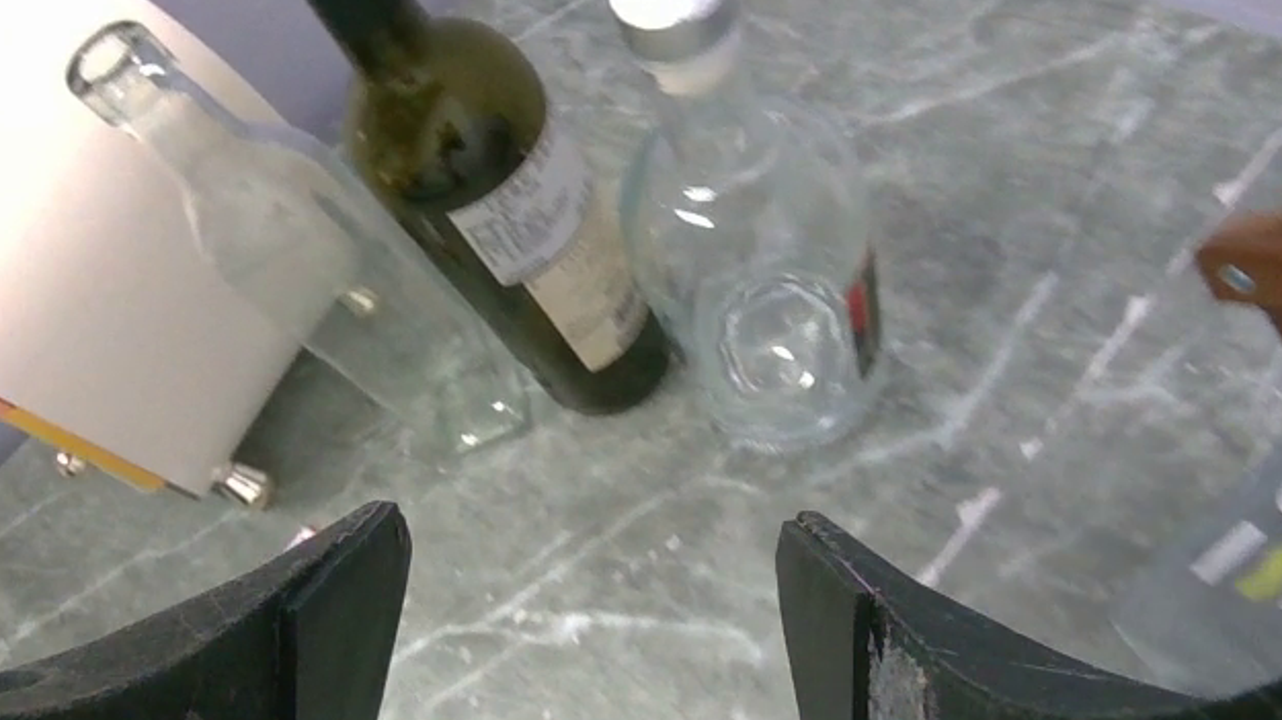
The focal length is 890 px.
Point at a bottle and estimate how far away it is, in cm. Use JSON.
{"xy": [468, 161], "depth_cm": 29.9}
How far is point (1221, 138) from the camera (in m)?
0.420
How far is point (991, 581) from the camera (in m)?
0.373
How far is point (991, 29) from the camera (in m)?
0.488
